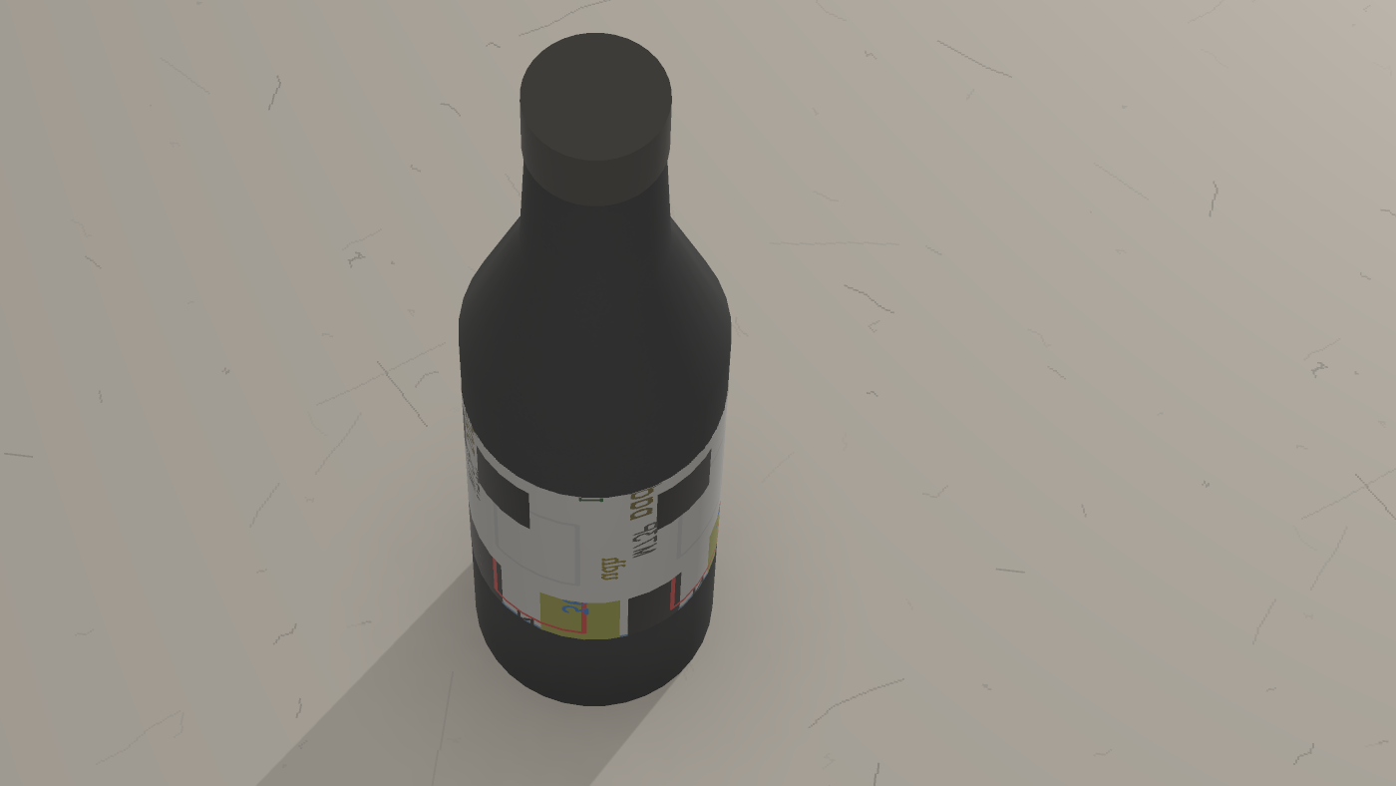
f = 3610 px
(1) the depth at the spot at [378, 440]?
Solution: 93.2 centimetres
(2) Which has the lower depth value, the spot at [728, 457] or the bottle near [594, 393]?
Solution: the bottle near [594, 393]
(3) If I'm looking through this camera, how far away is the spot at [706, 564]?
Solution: 86.5 centimetres
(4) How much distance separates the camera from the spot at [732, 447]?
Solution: 93.4 centimetres
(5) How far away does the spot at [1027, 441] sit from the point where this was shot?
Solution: 93.7 centimetres
